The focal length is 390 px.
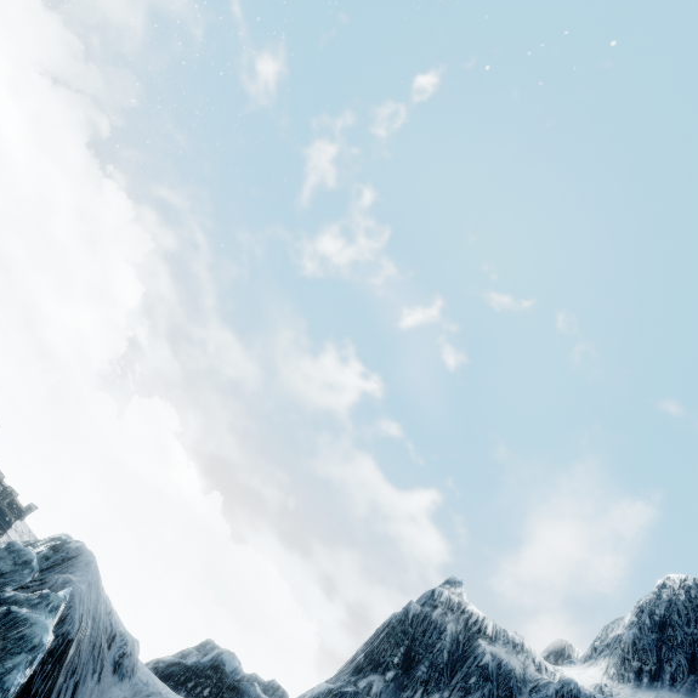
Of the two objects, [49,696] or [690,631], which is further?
[690,631]

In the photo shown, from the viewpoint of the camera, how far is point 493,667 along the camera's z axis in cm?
1930

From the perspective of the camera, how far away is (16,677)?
17.3 feet

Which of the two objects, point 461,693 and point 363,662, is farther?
point 363,662

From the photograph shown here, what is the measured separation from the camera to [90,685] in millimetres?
8408

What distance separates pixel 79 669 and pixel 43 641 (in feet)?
10.6

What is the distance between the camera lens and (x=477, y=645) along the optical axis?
813 inches

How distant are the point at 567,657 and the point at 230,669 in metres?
28.1

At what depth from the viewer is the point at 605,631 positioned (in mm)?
28427

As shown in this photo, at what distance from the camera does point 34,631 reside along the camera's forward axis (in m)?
5.80

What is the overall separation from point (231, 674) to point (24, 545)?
40.4 ft

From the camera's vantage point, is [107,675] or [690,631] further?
[690,631]

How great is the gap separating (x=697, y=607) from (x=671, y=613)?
5.19 ft

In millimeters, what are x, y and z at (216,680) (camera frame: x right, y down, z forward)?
(-5661, 14062, 16499)

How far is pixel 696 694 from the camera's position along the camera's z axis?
61.0 ft

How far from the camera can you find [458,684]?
1834cm

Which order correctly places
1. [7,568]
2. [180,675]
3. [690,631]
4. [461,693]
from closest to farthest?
[7,568]
[180,675]
[461,693]
[690,631]

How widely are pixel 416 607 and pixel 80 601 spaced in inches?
777

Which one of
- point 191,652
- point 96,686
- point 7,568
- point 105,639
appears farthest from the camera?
point 191,652

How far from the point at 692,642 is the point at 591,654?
17.0 ft

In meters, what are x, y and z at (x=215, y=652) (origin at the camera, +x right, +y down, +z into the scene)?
(-6.03, 13.58, 17.40)

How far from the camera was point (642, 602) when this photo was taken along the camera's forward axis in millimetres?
25361

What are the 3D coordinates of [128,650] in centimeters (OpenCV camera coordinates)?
(-586, 794, 1021)
